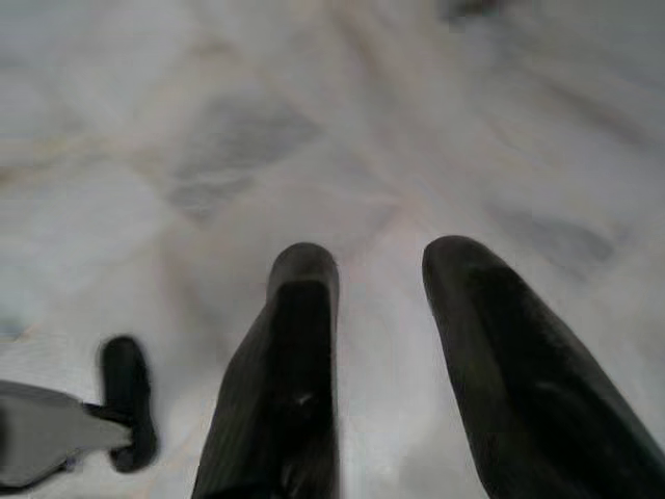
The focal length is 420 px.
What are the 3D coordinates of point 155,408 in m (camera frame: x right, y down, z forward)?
(-0.247, 0.227, 0.587)

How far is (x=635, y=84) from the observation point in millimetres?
820

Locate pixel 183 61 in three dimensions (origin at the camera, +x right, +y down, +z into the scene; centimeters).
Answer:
(-27.4, -34.2, 77.4)

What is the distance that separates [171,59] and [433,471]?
0.81 meters

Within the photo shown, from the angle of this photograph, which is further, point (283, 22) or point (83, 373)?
point (283, 22)

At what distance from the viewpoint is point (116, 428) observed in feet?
1.53

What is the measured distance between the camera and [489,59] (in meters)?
0.81

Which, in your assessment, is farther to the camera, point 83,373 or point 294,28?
point 294,28

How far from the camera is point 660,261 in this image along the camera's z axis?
0.63 m

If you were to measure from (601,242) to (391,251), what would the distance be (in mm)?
332

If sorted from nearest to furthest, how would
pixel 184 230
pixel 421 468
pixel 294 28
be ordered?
pixel 421 468, pixel 184 230, pixel 294 28

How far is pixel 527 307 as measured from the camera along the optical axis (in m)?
0.07

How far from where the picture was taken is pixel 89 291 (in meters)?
0.62

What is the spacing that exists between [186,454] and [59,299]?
292 mm

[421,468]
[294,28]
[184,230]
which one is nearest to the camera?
[421,468]

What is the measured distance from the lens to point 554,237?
0.65m

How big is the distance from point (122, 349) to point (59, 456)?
21.3cm

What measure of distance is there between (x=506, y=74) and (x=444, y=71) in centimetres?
12.8

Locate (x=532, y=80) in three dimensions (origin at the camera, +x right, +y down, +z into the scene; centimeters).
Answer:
(39.1, -32.2, 80.9)

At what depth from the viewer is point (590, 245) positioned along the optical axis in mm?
643

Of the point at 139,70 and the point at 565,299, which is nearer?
the point at 565,299

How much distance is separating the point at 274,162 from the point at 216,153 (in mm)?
98

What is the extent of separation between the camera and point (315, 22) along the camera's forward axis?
2.561 ft
